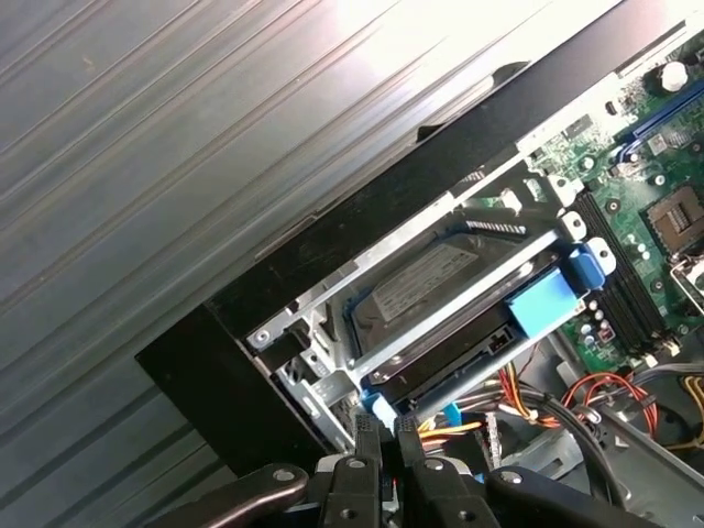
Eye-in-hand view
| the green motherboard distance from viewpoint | 32.7 cm |
